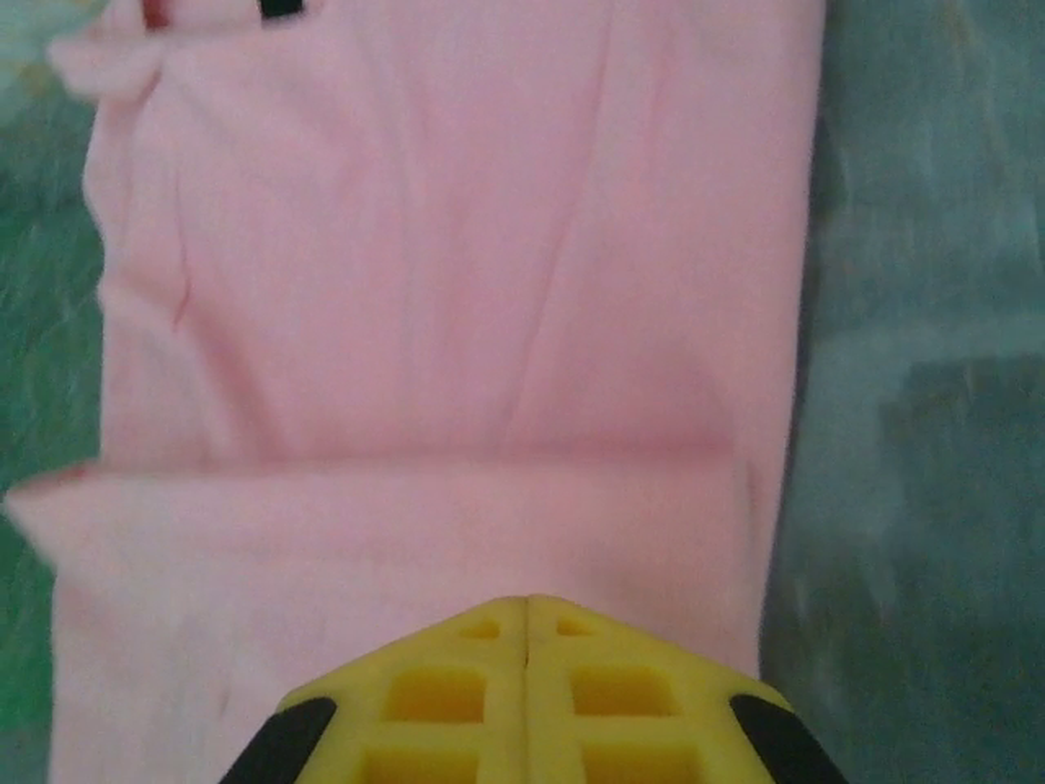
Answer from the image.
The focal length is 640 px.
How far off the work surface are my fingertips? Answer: The drop is 3.0 cm.
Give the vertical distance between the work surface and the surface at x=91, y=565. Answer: Its height is 1.6 cm.
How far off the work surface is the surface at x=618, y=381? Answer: It's 0.0 cm up.
